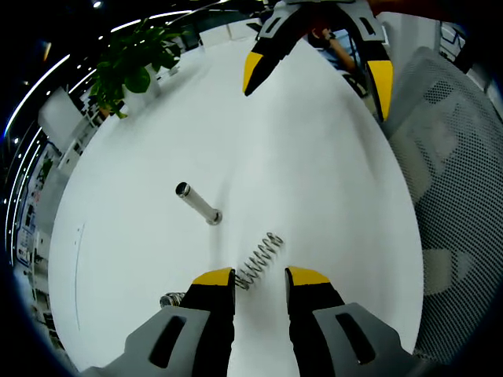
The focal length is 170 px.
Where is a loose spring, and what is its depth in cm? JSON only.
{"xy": [259, 260], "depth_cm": 13.4}
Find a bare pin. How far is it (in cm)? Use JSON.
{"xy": [198, 204], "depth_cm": 12.8}
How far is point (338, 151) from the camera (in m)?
0.172
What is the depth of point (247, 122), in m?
0.226
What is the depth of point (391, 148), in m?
0.159
